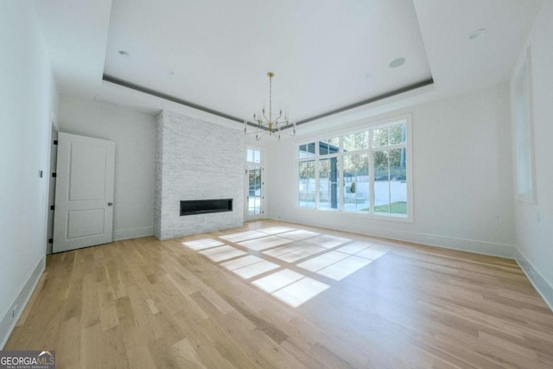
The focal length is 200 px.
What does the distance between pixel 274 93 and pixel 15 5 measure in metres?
3.48

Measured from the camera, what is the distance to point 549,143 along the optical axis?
2.08m

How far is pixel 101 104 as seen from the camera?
4465 millimetres

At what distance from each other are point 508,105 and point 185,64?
5.63m

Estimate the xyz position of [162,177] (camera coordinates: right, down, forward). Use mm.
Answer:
(-2693, -164, 4738)

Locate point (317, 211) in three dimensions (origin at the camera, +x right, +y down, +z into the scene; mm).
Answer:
(1309, 854, 6375)

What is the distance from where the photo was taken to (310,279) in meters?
2.64

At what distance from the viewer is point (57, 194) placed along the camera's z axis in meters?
3.80

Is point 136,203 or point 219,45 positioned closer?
point 219,45

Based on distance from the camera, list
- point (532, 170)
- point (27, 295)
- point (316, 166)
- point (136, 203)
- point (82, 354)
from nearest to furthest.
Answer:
point (82, 354) < point (27, 295) < point (532, 170) < point (136, 203) < point (316, 166)

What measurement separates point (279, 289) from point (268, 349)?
92 centimetres

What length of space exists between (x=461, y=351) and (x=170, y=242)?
15.8 feet

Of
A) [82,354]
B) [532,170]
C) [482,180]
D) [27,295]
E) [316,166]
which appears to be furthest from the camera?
[316,166]

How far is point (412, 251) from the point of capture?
383 cm

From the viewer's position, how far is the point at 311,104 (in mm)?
4957

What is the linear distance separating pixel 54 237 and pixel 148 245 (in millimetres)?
1556

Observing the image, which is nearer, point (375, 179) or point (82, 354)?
point (82, 354)

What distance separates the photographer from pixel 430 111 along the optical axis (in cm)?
425

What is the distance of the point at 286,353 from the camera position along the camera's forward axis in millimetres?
1442

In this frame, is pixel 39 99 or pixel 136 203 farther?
pixel 136 203

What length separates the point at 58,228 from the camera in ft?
12.4

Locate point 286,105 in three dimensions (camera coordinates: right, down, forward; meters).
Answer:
(0.25, -1.97, 5.01)

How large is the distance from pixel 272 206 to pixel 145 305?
592 centimetres
